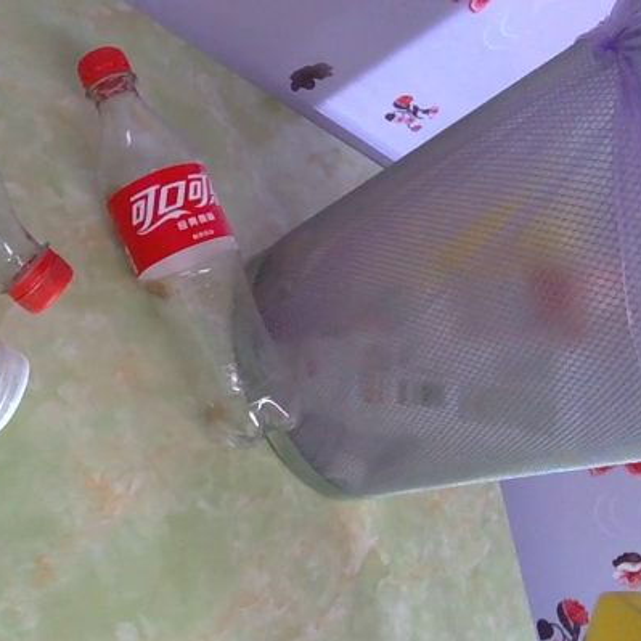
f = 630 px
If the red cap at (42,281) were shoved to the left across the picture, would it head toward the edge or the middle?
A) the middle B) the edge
B)
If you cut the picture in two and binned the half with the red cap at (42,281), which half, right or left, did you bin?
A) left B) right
A)
